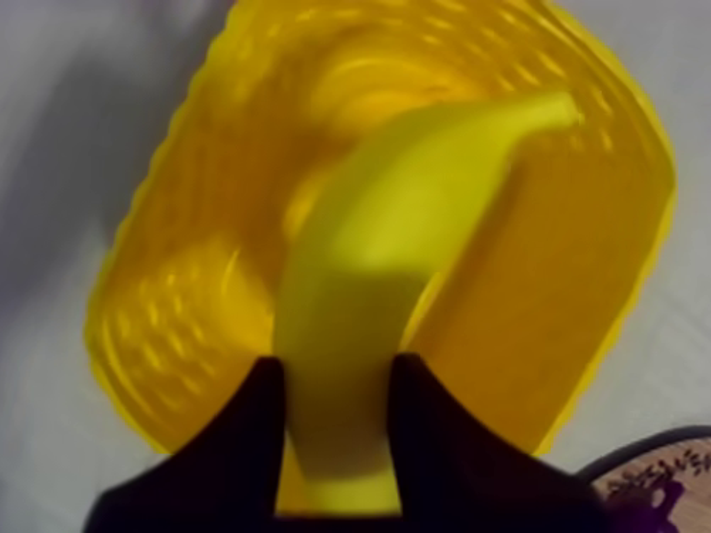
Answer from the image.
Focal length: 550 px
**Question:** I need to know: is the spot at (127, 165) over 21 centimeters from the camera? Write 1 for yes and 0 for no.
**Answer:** 1

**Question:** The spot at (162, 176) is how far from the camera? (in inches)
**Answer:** Roughly 8.0 inches

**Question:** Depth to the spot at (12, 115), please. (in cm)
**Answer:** Roughly 28.2 centimeters

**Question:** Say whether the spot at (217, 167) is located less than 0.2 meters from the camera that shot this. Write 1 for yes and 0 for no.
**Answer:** 0

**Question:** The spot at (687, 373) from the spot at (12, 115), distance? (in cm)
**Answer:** Roughly 48.8 centimeters

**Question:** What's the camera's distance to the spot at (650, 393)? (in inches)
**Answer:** Roughly 13.4 inches

